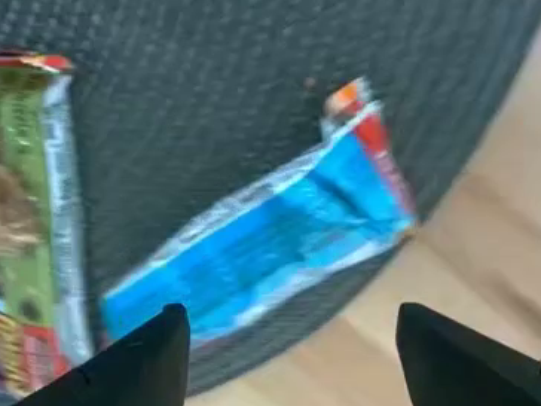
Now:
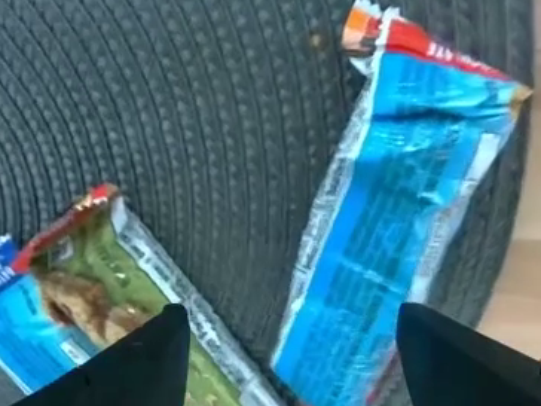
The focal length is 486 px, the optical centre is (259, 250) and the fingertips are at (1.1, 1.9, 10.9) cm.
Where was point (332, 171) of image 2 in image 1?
[253, 187]
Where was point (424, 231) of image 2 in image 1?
[287, 275]
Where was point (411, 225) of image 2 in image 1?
[282, 265]
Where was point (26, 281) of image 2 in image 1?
out of view
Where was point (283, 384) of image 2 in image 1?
[100, 312]
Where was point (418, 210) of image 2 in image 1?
[292, 259]
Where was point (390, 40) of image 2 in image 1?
[359, 127]
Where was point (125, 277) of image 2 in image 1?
[26, 146]
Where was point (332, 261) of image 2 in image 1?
[206, 250]
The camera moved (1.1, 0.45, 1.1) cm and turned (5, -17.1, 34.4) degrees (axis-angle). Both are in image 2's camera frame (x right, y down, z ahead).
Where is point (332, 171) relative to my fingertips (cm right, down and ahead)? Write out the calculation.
Match in image 1: (253, 187)
Lens distortion: small
Corrected for the turn = (253, 187) rotated by (-5, 17.1, -34.4) degrees = (369, 198)
Parallax in x = 369 - 332 = 37 px
Pixels from centre = 369 - 259 = 110 px
Depth = (focal length × move right - pixels from centre × move ahead) / parallax = (486 × 1.1 - 110 × 1.1) / 37 = (534.6 - 121) / 37 = 413.6 / 37 = 11.2 cm
Right of the camera = (x - centre x) × depth / focal length = (332 - 259) × 11.2 / 486 = 1.7 cm
Down from the camera = (y - centre y) × depth / focal length = (171 - 250) × 11.2 / 486 = -1.8 cm
From the fingertips = (right, down, depth) - fingertips = (1.7, -1.8, 11.2) - (1.1, 1.9, 10.9) = (0.6, -3.7, 0.3) cm
If I closed now, would that point be between the fingertips? no
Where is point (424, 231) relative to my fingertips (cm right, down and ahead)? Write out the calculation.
Match in image 1: (287, 275)
Lens distortion: small
Corrected for the turn = (287, 275) rotated by (-5, 17.1, -34.4) degrees = (455, 252)
Parallax in x = 455 - 424 = 31 px
Pixels from centre = 455 - 259 = 196 px
Depth = (focal length × move right - pixels from centre × move ahead) / parallax = (486 × 1.1 - 196 × 1.1) / 31 = (534.6 - 215.6) / 31 = 319 / 31 = 10.3 cm
Right of the camera = (x - centre x) × depth / focal length = (424 - 259) × 10.3 / 486 = 3.5 cm
Down from the camera = (y - centre y) × depth / focal length = (231 - 250) × 10.3 / 486 = -0.4 cm
From the fingertips = (right, down, depth) - fingertips = (3.5, -0.4, 10.3) - (1.1, 1.9, 10.9) = (2.4, -2.3, -0.6) cm
If I closed now, would that point be between the fingertips? no
